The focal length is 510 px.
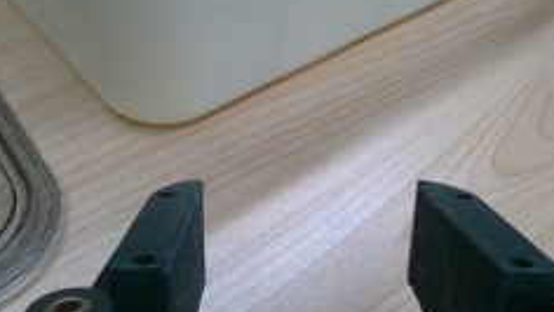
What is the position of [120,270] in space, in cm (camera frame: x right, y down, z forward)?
(-2.2, 1.6, 7.1)

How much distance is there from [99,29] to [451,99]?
132 millimetres

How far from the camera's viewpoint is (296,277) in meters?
0.143

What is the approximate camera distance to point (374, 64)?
0.214 meters

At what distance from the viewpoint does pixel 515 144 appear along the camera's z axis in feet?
0.617

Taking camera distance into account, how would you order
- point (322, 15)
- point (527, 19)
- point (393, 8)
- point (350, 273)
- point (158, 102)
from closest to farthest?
point (350, 273)
point (158, 102)
point (322, 15)
point (393, 8)
point (527, 19)

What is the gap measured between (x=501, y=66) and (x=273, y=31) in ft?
0.350

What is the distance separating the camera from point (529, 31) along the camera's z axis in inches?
9.50

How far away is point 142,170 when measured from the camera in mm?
165

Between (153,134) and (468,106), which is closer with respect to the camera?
(153,134)

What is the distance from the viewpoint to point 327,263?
147mm

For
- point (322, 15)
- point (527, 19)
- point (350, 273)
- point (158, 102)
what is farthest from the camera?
point (527, 19)

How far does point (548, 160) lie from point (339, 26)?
9.0cm

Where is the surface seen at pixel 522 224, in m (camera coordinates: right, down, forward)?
(0.078, 0.022, 0.163)

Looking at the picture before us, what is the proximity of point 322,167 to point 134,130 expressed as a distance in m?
0.066

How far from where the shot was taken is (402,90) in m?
0.204

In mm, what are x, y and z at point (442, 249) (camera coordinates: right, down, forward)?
(28, 16, 88)

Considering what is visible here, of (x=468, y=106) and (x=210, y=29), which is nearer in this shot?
(x=210, y=29)

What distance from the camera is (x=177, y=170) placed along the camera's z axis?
0.166m

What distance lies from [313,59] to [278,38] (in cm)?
3.0

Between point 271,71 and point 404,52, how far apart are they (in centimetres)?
6.7

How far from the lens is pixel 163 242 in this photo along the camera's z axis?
7.8cm
